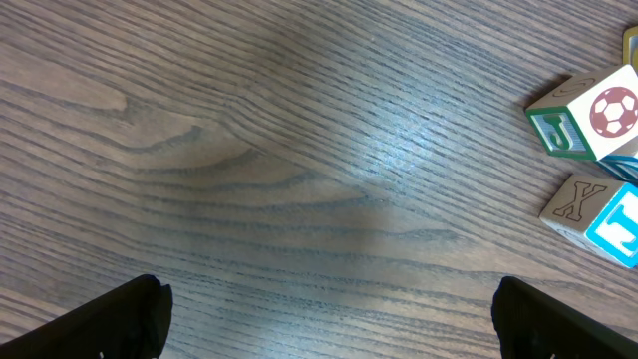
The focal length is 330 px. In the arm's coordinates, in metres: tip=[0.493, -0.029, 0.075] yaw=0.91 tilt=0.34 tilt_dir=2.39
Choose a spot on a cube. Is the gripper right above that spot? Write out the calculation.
Cube: at (583, 118)
Spot straight below the gripper: (313, 226)
Offset right in the image ≈ 0.115 m
Offset up in the image ≈ 0.056 m
Image right, in the arm's axes = (cos(yaw), sin(yaw)) = (cos(0.91), sin(0.91)) = (0.614, 0.790)
Image up, in the arm's axes = (-sin(yaw), cos(yaw)) = (-0.790, 0.614)
Move = offset right * image right + offset up * image up = 0.115 * (0.614, 0.790) + 0.056 * (-0.790, 0.614) = (0.026, 0.125) m
Goal = tip + move = (0.493, -0.029) + (0.026, 0.125) = (0.519, 0.096) m
Distance to move = sqrt(0.026^2 + 0.125^2) = 0.128 m
Lined up (within 0.02 m)? 0.128 >= 0.02, so no
